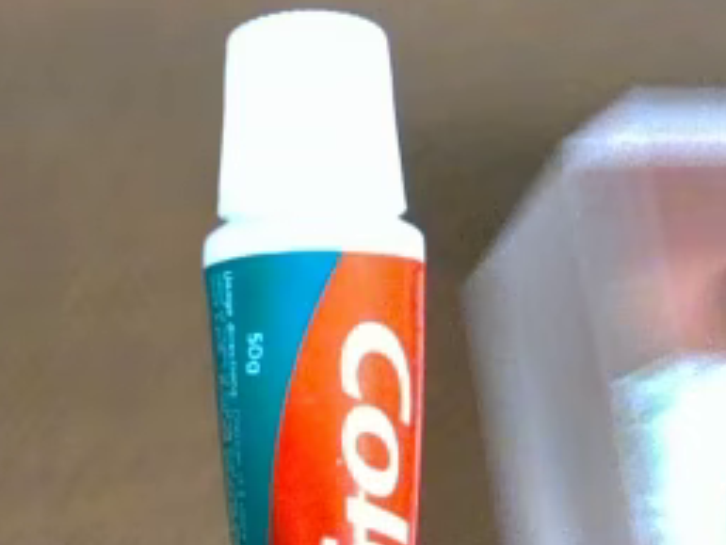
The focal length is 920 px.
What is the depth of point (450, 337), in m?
0.297
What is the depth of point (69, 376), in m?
0.275
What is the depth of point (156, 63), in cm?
30.9
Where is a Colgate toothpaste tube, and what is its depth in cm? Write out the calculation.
Pixel: (314, 252)
Endpoints: (224, 461), (416, 461)
Size in pixels = 416 − 224 = 192 px
True size ≈ 1.7 cm
Distance from the camera = focal length × true size ÷ size in pixels = 920 × 1.7 ÷ 192 = 8.1 cm
